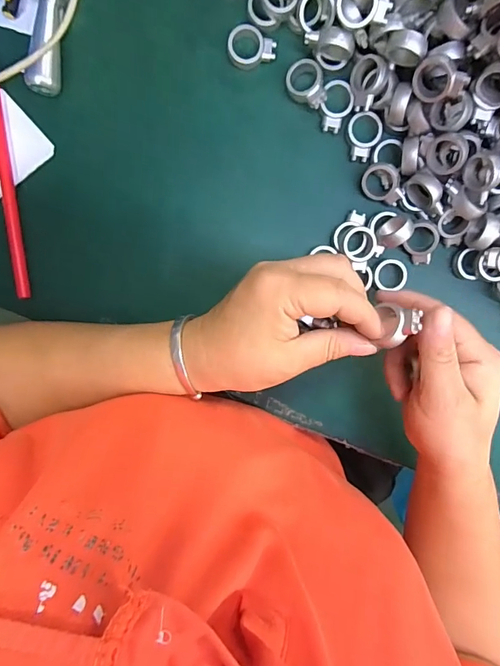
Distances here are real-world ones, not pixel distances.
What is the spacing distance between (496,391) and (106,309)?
0.924 ft

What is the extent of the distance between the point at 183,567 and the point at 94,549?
0.038 meters

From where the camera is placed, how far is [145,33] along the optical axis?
0.303 metres

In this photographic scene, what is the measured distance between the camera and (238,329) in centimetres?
22.1

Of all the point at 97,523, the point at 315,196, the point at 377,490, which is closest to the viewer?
the point at 97,523

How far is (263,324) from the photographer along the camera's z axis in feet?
0.711

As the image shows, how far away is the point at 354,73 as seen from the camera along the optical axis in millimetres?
289

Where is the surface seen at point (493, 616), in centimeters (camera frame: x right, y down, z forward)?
(16.5, 19.2, 26.7)

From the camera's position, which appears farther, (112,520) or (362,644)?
(362,644)

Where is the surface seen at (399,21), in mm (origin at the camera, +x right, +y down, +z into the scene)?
(97, -200, 260)

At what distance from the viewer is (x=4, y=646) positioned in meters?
0.114

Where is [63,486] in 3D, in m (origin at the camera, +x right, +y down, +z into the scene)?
(-0.075, 0.063, 0.166)

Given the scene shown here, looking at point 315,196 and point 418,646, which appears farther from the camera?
point 315,196

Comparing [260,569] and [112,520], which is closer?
[112,520]

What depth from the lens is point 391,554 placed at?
0.241 meters

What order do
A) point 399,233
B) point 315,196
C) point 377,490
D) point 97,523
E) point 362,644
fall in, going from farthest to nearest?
point 377,490, point 315,196, point 399,233, point 362,644, point 97,523

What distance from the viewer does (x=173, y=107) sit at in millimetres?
312

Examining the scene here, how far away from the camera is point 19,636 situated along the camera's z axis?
11.7 cm

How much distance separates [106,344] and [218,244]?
0.122 meters

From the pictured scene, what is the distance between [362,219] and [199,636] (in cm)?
27.7

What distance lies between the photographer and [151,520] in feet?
0.572

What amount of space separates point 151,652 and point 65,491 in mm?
67

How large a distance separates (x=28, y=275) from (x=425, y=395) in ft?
0.996
